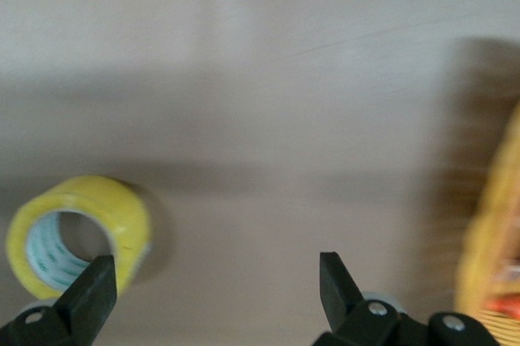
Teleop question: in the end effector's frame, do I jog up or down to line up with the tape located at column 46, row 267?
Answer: It's down.
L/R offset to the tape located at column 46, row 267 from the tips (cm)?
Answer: 15.4 centimetres left, roughly.
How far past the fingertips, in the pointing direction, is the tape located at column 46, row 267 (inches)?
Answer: 4.8 inches from the fingertips.
